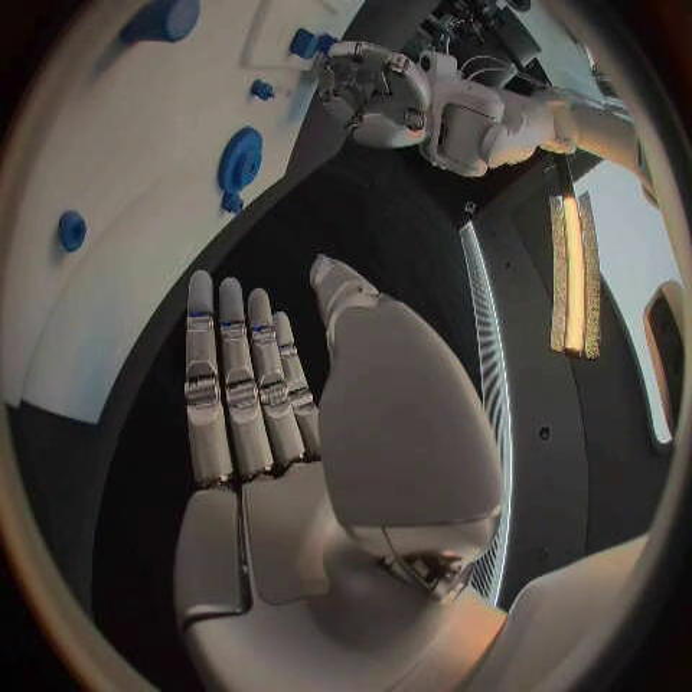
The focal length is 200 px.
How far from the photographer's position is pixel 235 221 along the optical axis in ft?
0.832

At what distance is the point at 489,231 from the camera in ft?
5.477

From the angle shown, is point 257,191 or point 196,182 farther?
point 257,191

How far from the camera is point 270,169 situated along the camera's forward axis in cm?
23.7

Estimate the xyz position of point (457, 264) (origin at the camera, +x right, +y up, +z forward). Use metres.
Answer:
(1.158, 0.642, 1.650)

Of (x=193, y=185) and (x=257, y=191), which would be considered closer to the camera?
(x=193, y=185)

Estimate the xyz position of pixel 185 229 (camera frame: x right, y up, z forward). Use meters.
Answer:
(-0.150, 0.089, 0.139)

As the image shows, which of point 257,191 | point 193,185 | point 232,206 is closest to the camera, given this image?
point 193,185

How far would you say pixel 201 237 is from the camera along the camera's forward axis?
172 millimetres

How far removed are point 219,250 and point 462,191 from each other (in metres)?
2.740

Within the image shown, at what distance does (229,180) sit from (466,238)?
2.600 m

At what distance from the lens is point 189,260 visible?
17.1 centimetres

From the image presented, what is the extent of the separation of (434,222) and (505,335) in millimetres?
1103

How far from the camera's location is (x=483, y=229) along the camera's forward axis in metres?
1.755

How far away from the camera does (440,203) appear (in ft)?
6.610

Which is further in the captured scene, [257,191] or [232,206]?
[257,191]

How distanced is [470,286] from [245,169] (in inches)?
82.86

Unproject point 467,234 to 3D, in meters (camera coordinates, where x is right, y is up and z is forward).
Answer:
(1.580, 1.107, 1.954)

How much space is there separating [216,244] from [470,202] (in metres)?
2.786

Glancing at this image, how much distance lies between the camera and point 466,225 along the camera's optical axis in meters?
2.017

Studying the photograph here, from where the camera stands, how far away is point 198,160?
105mm

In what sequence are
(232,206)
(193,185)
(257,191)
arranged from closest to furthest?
(193,185)
(232,206)
(257,191)

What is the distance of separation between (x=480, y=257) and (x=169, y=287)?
2374 mm
